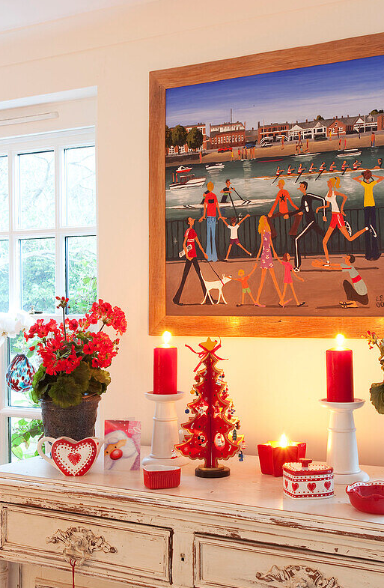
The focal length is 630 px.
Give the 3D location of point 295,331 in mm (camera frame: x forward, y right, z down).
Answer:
(1716, 285, 104)

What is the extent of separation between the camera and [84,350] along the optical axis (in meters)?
1.65

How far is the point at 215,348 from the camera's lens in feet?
5.27

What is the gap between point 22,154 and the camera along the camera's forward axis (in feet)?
7.91

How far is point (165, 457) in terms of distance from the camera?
1.64 meters

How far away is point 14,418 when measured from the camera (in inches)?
93.0

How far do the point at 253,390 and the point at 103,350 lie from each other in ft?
1.47

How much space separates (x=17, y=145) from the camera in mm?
2401

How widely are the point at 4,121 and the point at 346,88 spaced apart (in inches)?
51.2

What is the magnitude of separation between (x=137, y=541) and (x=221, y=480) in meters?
0.24

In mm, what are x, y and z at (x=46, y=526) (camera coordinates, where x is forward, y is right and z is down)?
(1551, -361, 575)

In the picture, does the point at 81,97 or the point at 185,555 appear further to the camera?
the point at 81,97

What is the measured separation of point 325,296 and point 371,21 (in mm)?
742

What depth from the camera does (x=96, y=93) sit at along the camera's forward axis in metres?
2.10

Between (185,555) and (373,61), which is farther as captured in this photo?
(373,61)

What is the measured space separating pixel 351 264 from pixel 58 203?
3.76ft

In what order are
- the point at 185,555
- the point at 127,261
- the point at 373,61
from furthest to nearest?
1. the point at 127,261
2. the point at 373,61
3. the point at 185,555

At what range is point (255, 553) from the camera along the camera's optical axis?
1286 millimetres

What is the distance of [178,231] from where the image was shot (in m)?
1.89

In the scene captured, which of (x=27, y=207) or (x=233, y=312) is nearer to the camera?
(x=233, y=312)

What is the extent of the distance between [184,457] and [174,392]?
7.9 inches

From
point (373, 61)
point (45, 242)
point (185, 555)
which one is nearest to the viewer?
point (185, 555)

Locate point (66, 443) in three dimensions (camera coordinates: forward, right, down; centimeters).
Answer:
(159, -32, 38)
